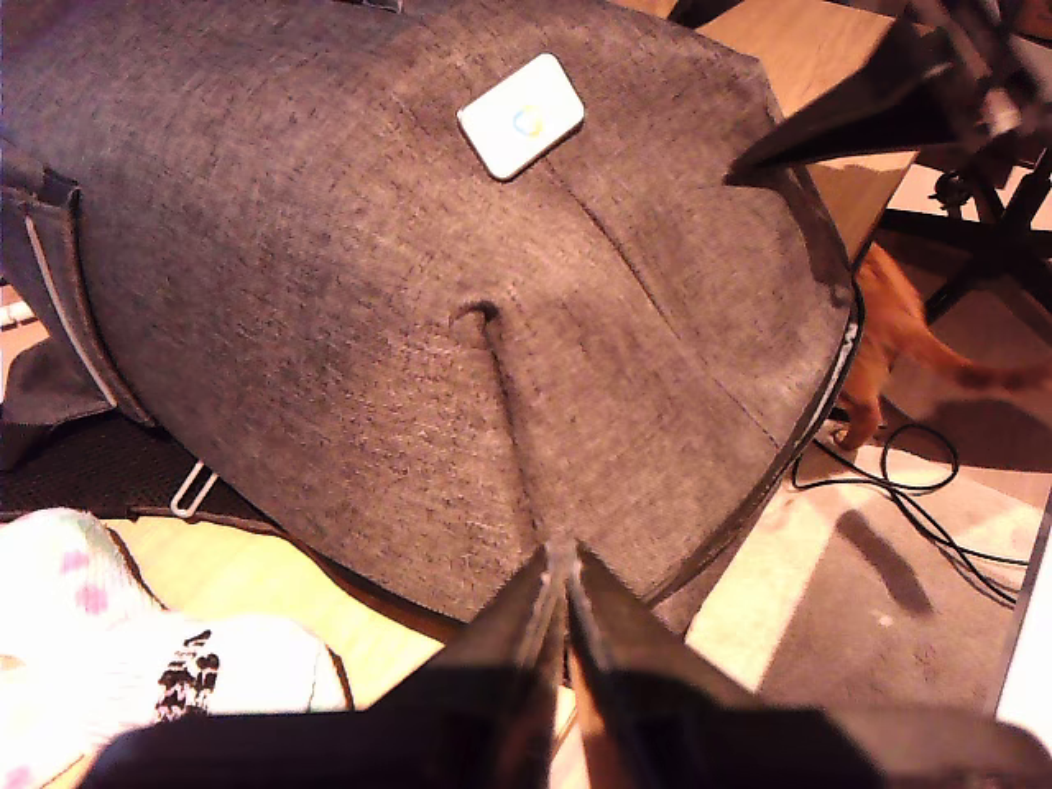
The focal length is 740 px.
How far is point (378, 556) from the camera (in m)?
0.281
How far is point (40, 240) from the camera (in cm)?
32.1
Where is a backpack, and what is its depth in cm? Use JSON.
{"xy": [331, 296], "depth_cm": 24.8}
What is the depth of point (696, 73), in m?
0.295
